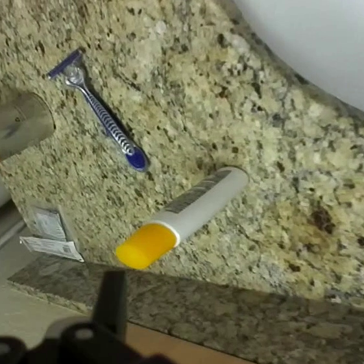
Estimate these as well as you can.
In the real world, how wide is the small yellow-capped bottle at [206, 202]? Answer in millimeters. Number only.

30

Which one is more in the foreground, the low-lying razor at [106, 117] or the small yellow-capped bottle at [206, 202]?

small yellow-capped bottle

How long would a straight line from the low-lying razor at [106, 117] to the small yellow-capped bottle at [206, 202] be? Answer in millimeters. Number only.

161

